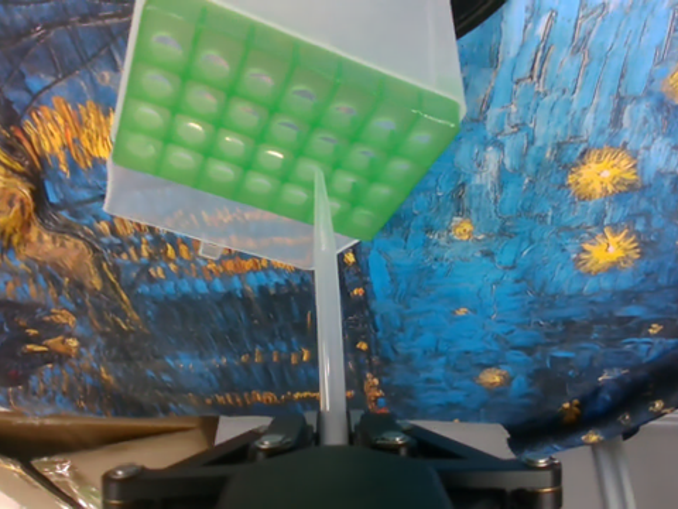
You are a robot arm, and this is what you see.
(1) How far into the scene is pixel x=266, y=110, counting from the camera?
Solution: 24.2 centimetres
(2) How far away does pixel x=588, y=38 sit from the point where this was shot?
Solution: 35.7 centimetres
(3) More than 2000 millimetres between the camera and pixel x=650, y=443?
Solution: nope
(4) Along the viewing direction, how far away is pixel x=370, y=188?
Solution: 27.3 centimetres
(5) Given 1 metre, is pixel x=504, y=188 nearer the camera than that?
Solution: yep
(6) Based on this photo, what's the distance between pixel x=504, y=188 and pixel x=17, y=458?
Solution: 115.8 centimetres
